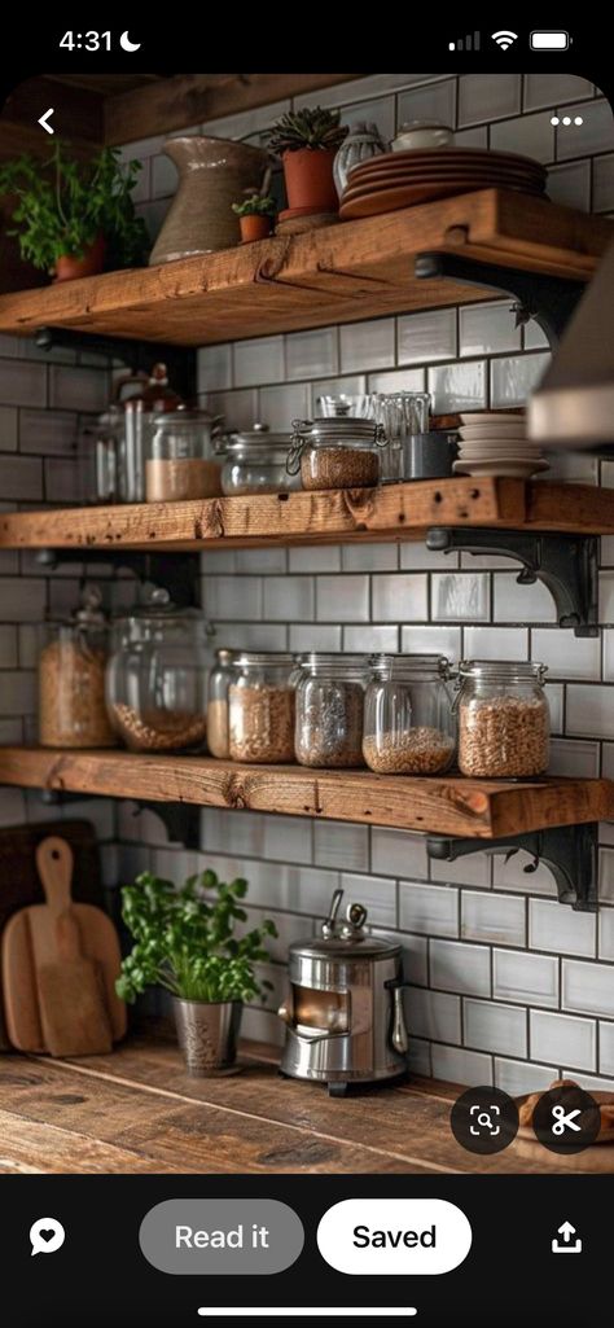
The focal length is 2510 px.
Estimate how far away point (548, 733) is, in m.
3.192
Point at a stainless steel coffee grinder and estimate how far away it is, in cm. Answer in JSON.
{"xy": [345, 1004], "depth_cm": 333.9}
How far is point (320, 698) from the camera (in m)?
3.324
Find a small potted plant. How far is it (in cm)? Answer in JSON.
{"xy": [196, 959], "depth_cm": 348.7}
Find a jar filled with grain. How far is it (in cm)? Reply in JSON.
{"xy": [159, 676], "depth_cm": 363.0}
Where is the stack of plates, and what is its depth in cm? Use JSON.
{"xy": [435, 176], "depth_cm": 302.0}
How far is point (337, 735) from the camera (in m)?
3.315
